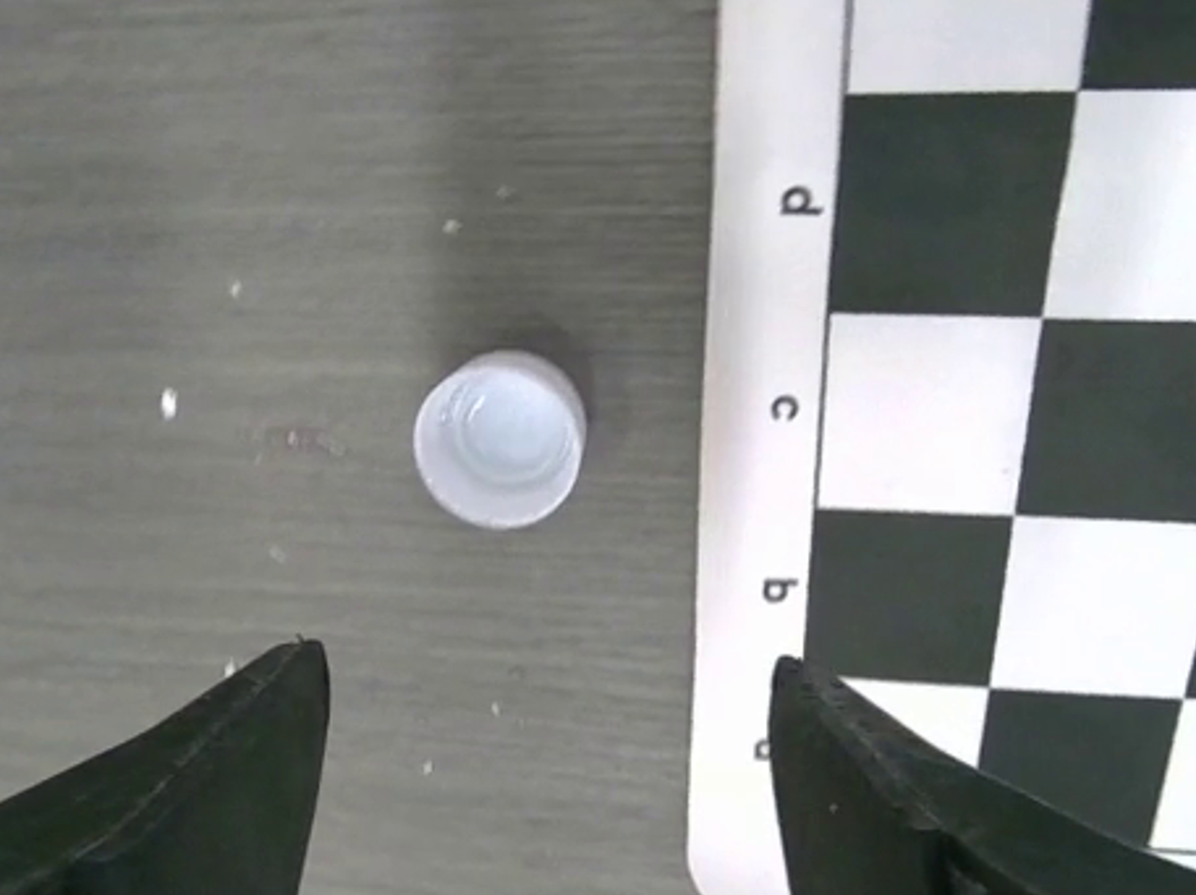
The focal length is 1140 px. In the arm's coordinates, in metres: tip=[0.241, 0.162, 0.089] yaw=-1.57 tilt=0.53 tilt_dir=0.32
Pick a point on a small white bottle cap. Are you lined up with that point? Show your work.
Small white bottle cap: pixel (498, 435)
Going straight down, the gripper lands at: (623, 491)
Offset right in the picture: about -0.023 m
Offset up in the picture: about 0.012 m
Picture right, in the arm's axes = (cos(yaw), sin(yaw)) = (cos(-1.57), sin(-1.57)) = (0.001, -1.000)
Picture up, in the arm's axes = (-sin(yaw), cos(yaw)) = (1.000, 0.001)
Move = offset right * picture right + offset up * picture up = -0.023 * (0.001, -1.000) + 0.012 * (1.000, 0.001) = (0.012, 0.023) m
Goal = tip + move = (0.241, 0.162) + (0.012, 0.023) = (0.253, 0.185) m
Length of the move = sqrt(0.012^2 + 0.023^2) = 0.026 m
Lined up (within 0.02 m)? 0.026 >= 0.02, so no
